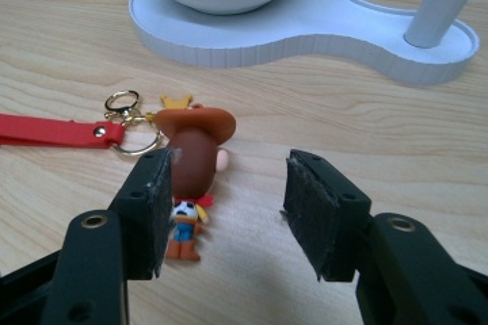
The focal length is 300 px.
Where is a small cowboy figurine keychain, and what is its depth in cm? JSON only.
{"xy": [198, 126], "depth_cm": 13.8}
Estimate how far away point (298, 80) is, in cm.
18.9
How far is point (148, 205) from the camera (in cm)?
7.3
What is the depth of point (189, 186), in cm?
12.8
